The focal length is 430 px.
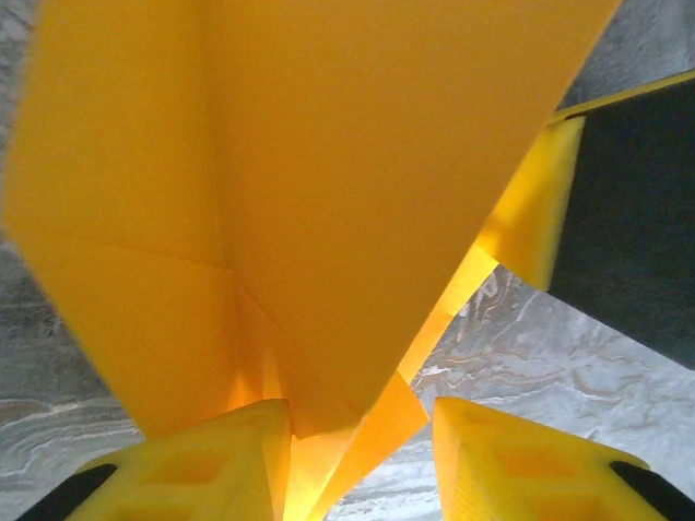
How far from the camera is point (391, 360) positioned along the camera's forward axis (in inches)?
2.98

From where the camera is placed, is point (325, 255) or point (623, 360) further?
point (623, 360)

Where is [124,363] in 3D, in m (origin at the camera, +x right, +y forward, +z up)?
(-0.046, 0.089, -0.021)

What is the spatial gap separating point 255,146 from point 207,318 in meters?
0.04

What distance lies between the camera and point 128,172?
8.0cm

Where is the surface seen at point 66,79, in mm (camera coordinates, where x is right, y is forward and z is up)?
(-48, 73, 31)

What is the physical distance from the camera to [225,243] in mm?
90

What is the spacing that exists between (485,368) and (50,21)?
0.15 metres

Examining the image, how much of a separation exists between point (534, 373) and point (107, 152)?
0.16 meters

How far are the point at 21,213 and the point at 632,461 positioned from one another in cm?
10.9

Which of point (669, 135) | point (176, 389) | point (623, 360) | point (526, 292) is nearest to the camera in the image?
point (669, 135)

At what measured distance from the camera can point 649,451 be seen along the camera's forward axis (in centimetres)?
23.9

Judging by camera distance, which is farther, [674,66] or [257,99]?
[674,66]

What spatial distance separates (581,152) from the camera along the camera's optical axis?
77mm

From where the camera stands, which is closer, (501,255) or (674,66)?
(501,255)

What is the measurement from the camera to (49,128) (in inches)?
2.92

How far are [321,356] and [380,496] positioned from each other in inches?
3.54

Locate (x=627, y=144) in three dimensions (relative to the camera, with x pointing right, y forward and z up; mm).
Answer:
(50, 74, 20)

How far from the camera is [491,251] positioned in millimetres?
97

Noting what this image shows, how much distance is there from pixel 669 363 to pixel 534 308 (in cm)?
12.1

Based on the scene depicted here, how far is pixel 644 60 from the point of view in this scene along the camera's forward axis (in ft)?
0.46

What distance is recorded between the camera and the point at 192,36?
3.06 inches

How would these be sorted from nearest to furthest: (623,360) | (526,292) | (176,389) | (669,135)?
1. (669,135)
2. (176,389)
3. (526,292)
4. (623,360)
